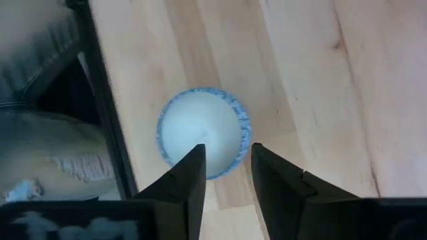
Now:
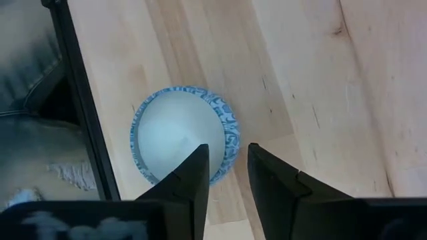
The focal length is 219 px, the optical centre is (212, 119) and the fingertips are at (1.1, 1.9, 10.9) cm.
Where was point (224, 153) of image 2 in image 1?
[239, 145]
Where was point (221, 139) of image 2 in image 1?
[238, 134]
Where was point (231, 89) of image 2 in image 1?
[243, 90]
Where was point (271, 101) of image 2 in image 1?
[278, 103]
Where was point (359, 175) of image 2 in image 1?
[349, 169]
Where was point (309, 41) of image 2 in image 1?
[312, 53]
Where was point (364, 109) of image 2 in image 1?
[356, 113]
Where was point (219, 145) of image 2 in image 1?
[235, 139]
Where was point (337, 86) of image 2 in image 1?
[334, 92]
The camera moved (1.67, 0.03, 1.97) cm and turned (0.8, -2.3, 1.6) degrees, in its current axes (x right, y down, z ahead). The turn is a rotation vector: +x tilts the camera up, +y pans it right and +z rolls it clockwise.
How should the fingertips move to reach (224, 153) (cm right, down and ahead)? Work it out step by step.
Match in image 1: (239, 145)
Lens distortion: small
Corrected for the turn = (239, 145) rotated by (-0.8, 2.3, -1.6) degrees = (249, 147)
Parallax in x = 249 − 224 = 25 px
Pixels from centre = 249 − 212 = 37 px
Depth = (focal length × move right − pixels from centre × move ahead) / parallax = (219 × 1.67 − 37 × 1.97) / 25 = (365.73 − 72.89) / 25 = 292.84 / 25 = 11.7 cm
Right of the camera = (x − centre x) × depth / focal length = (224 − 212) × 11.7 / 219 = 0.6 cm
Down from the camera = (y − centre y) × depth / focal length = (153 − 119) × 11.7 / 219 = 1.8 cm
From the fingertips = (right, down, depth) − fingertips = (0.6, 1.8, 11.7) − (1.1, 1.9, 10.9) = (-0.5, -0.1, 0.8) cm
Between the fingers? maybe
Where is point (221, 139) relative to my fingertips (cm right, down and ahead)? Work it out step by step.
Match in image 1: (238, 134)
Lens distortion: small
Corrected for the turn = (238, 134) rotated by (-0.8, 2.3, -1.6) degrees = (247, 136)
Parallax in x = 247 − 221 = 26 px
Pixels from centre = 247 − 212 = 35 px
Depth = (focal length × move right − pixels from centre × move ahead) / parallax = (219 × 1.67 − 35 × 1.97) / 26 = (365.73 − 68.95) / 26 = 296.78 / 26 = 11.4 cm
Right of the camera = (x − centre x) × depth / focal length = (221 − 212) × 11.4 / 219 = 0.5 cm
Down from the camera = (y − centre y) × depth / focal length = (139 − 119) × 11.4 / 219 = 1.0 cm
From the fingertips = (right, down, depth) − fingertips = (0.5, 1.0, 11.4) − (1.1, 1.9, 10.9) = (-0.6, -0.9, 0.5) cm
Between the fingers? maybe
